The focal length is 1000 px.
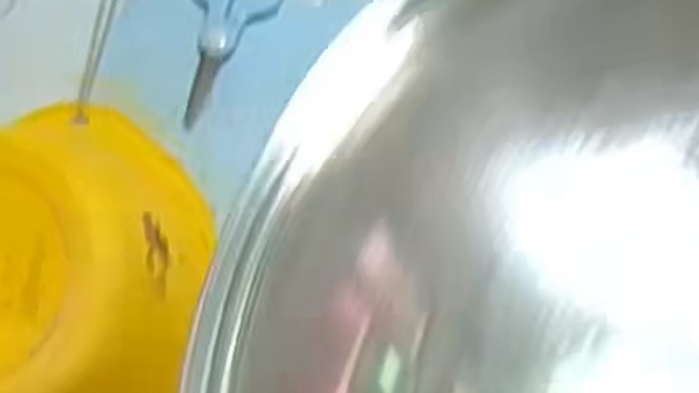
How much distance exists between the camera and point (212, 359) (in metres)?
0.316

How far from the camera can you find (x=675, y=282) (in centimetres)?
46.7

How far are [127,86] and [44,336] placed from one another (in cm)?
21.8

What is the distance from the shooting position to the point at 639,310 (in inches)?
18.35

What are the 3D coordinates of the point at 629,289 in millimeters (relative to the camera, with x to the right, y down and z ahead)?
(130, 43, 468)

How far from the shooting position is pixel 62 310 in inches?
20.36

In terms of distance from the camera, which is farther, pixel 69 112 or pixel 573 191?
pixel 69 112

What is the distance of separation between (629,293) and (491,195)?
3.12 inches

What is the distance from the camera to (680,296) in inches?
18.32

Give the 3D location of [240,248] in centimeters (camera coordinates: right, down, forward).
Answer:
(-3.6, 1.7, 32.9)

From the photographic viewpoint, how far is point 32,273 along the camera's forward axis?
20.62 inches

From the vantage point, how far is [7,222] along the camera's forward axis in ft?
1.710

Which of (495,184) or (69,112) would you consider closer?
(495,184)

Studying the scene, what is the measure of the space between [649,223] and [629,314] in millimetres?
45

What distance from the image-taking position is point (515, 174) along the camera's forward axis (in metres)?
0.496

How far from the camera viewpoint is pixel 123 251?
544mm

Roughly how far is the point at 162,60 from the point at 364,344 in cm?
40.8

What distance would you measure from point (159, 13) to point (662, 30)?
35.9 centimetres

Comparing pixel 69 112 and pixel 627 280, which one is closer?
pixel 627 280

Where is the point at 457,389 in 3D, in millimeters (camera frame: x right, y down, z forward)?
(36, 64, 329)

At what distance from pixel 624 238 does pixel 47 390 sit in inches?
11.89
